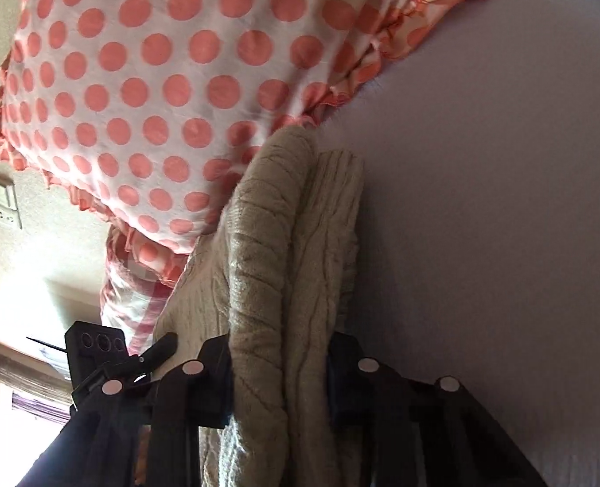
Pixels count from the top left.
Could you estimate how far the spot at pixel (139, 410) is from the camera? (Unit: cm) 6.0 centimetres
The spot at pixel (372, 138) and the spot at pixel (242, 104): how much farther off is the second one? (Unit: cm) 3.6 centimetres
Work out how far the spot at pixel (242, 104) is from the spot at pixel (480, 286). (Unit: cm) 20.2 centimetres
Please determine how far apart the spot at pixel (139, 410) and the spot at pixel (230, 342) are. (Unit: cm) 4.0 centimetres
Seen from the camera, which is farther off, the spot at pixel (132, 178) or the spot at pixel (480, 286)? the spot at pixel (132, 178)
